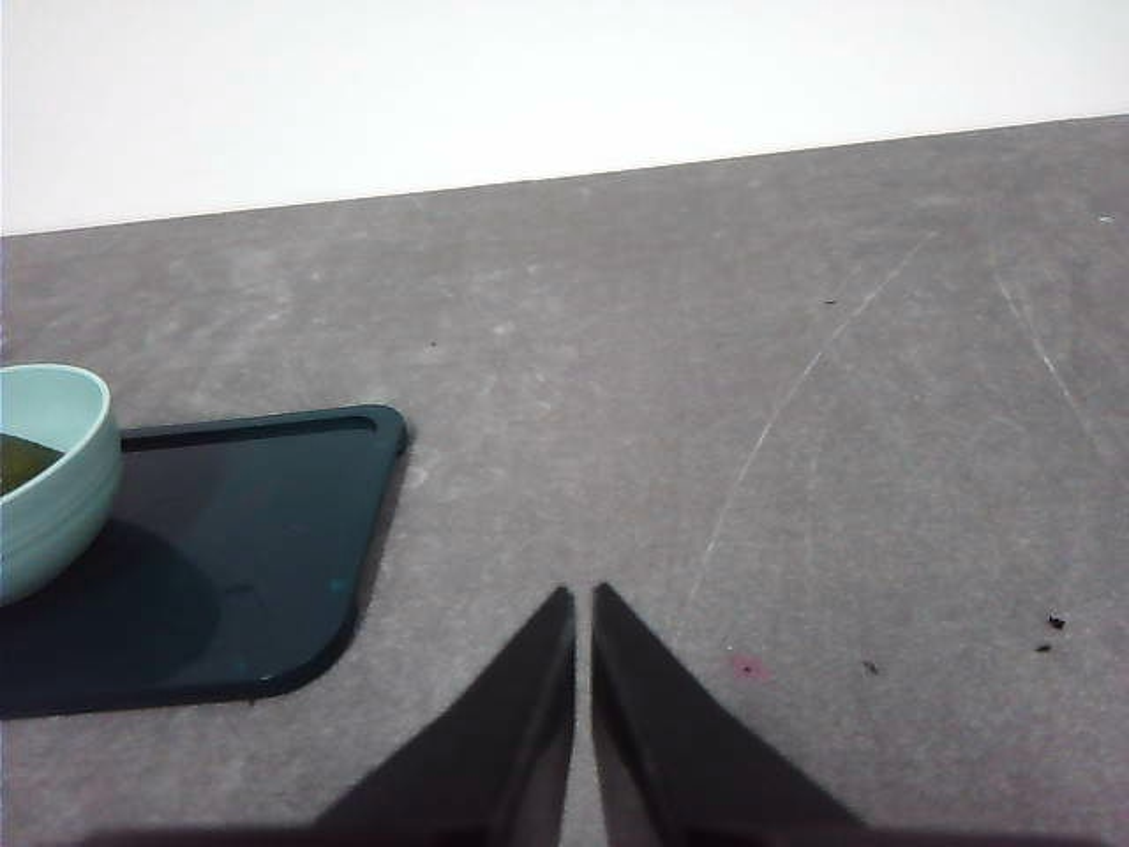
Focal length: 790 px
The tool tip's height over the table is 11.3 cm.
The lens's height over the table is 20.7 cm.
